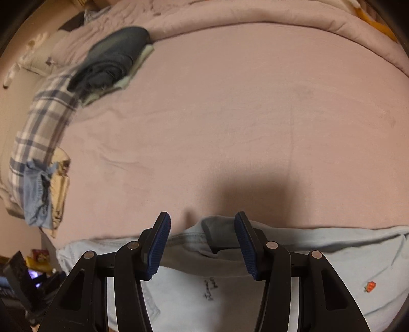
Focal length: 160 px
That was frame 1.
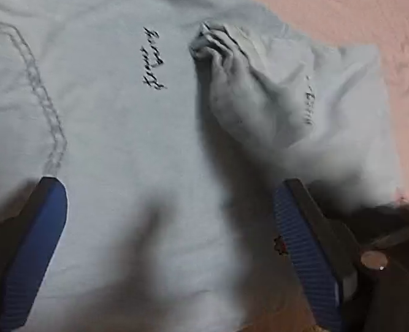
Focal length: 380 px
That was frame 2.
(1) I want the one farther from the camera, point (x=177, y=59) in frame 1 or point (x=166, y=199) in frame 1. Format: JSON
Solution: {"value": "point (x=177, y=59) in frame 1"}
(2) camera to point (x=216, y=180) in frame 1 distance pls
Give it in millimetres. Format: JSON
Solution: {"value_mm": 169}
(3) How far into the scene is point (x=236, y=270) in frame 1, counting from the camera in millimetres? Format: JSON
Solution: {"value_mm": 128}
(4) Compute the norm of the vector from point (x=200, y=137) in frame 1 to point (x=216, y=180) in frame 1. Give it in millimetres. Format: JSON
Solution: {"value_mm": 60}
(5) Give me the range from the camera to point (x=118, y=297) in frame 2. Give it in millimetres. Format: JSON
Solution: {"value_mm": 139}
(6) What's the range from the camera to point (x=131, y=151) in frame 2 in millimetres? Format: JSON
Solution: {"value_mm": 159}
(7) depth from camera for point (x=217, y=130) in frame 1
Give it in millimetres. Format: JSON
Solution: {"value_mm": 187}
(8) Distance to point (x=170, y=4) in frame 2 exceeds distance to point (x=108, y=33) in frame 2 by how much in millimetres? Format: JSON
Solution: {"value_mm": 27}
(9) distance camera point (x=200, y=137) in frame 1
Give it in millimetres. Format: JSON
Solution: {"value_mm": 192}
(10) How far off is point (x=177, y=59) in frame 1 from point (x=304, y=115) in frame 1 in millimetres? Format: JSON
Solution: {"value_mm": 287}
